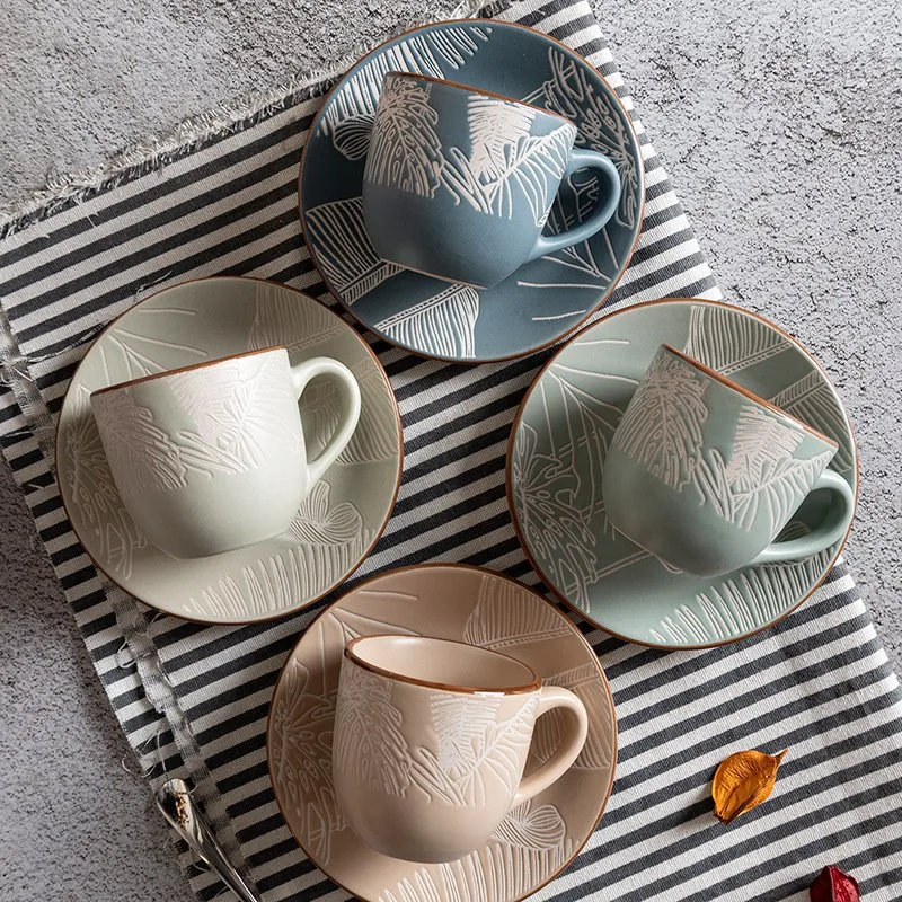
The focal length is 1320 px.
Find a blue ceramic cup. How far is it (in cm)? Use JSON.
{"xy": [471, 180], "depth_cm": 54.4}
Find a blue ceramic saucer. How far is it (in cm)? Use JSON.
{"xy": [537, 280], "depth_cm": 60.3}
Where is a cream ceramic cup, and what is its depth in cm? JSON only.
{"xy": [218, 449], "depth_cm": 54.0}
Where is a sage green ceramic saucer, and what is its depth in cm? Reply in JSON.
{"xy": [578, 470], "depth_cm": 60.9}
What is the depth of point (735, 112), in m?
0.694
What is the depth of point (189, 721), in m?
0.627
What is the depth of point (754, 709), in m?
0.633
